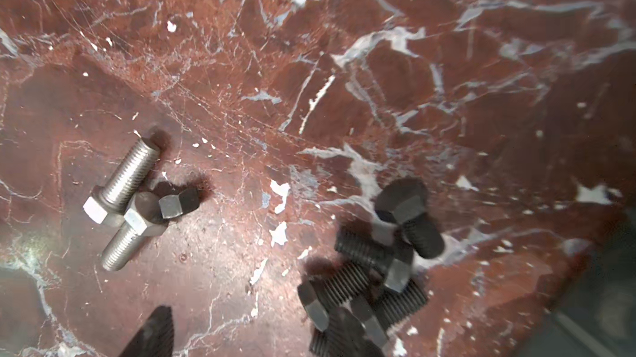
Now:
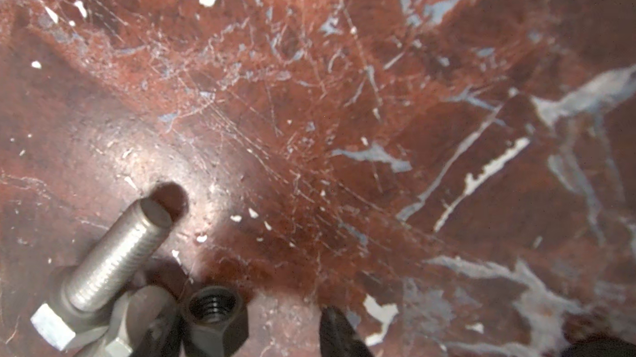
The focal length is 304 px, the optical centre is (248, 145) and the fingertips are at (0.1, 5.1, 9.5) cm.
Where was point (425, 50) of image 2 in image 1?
[277, 39]
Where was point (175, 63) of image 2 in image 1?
[158, 63]
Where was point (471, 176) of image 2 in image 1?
[311, 100]
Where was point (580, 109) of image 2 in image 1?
[354, 57]
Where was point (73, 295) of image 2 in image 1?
[107, 195]
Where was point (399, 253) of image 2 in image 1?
[284, 151]
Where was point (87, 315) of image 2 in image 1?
[115, 206]
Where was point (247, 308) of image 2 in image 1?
[207, 201]
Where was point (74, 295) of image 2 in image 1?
[107, 195]
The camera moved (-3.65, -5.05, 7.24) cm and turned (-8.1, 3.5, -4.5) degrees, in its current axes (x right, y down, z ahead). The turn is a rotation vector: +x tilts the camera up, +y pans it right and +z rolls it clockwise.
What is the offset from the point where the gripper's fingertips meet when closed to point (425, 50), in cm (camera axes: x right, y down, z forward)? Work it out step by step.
Same point in image 1: (277, 39)
Lens distortion: small
Corrected for the turn = (277, 39) rotated by (8.1, -3.5, 4.5) degrees = (270, -9)
Parallax in x = 270 - 425 = -155 px
Pixels from centre = 270 - 248 = 22 px
Depth = (focal length * move right - pixels from centre * move ahead) / parallax = (304 * (-3.65) - 22 * 7.24) / (-155) = (-1109.6 - 159.28) / (-155) = -1268.88 / (-155) = 8.2 cm
Right of the camera ~ 4.8 cm
Down from the camera ~ -2.4 cm
From the fingertips = (right, down, depth) - fingertips = (4.8, -2.4, 8.2) - (0.1, 5.1, 9.5) = (4.7, -7.5, -1.3) cm
Is that point where the fingertips would close? no
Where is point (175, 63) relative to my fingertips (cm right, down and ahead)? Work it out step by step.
Same point in image 1: (158, 63)
Lens distortion: small
Corrected for the turn = (158, 63) rotated by (8.1, -3.5, 4.5) degrees = (141, 4)
Parallax in y = 4 - 63 = -59 px
Pixels from centre = 4 - 145 = -141 px
Depth = (focal length * move down - pixels from centre * move ahead) / parallax = (304 * (-5.05) - (-141) * 7.24) / (-59) = (-1535.2 - (-1020.84)) / (-59) = -514.36 / (-59) = 8.7 cm
Right of the camera ~ -2.1 cm
Down from the camera ~ -2.2 cm
From the fingertips = (right, down, depth) - fingertips = (-2.1, -2.2, 8.7) - (0.1, 5.1, 9.5) = (-2.2, -7.3, -0.8) cm
Is that point where the fingertips would close? no
